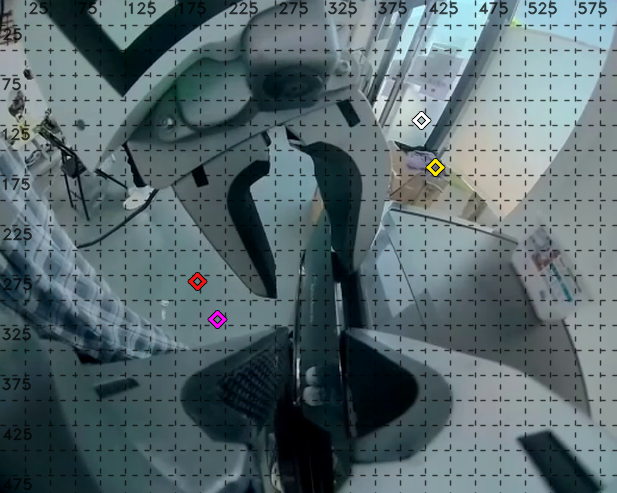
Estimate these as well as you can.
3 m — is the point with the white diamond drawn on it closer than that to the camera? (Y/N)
Y
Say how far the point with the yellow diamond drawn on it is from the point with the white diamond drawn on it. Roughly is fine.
0.99 m
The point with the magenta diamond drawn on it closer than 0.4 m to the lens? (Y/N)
N
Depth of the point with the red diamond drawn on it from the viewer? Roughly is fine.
0.99 m
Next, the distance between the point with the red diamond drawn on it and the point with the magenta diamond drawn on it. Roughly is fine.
0.27 m
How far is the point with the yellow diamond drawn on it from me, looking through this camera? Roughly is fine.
0.85 m
